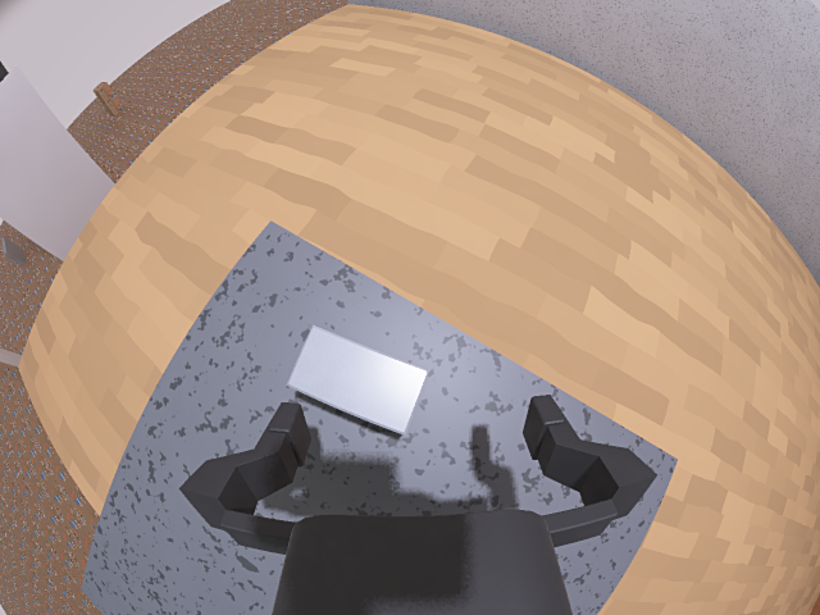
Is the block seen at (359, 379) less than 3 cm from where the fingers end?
No
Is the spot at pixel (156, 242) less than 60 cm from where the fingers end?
Yes
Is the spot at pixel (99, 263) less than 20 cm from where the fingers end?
No
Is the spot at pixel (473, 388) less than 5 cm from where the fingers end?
No
